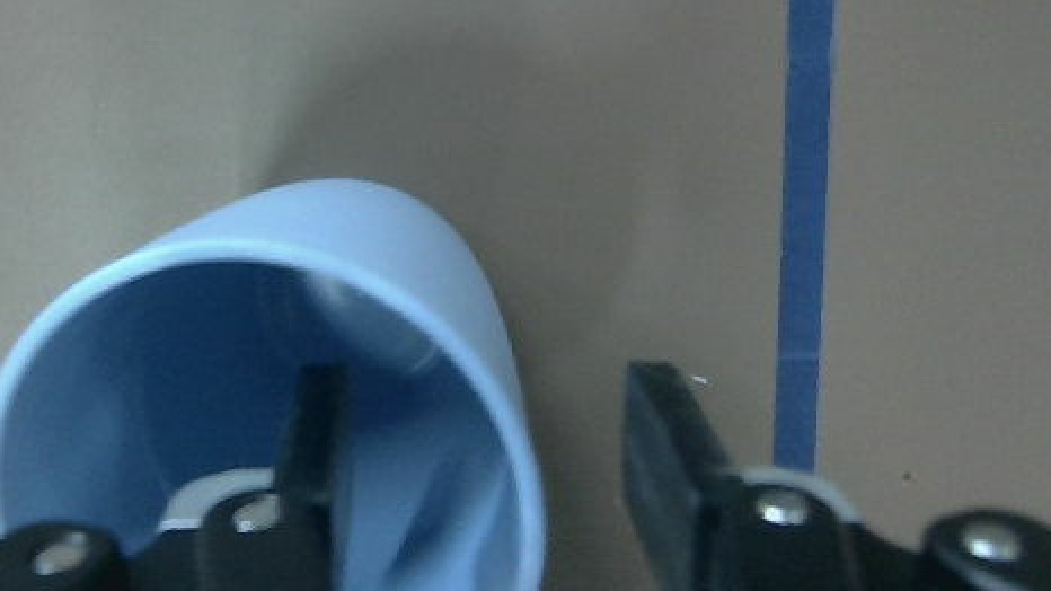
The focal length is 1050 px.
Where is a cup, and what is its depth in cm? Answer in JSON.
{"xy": [149, 384], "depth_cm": 19.4}
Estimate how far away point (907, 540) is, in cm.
23.6
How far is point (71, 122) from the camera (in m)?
0.236
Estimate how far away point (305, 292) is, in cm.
23.1
